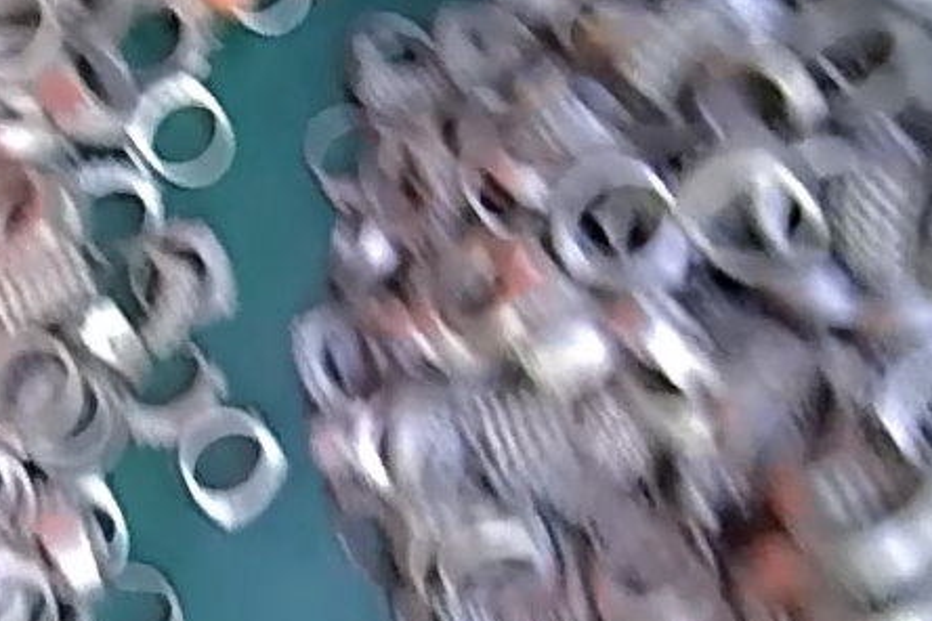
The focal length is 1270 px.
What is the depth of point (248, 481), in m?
0.284
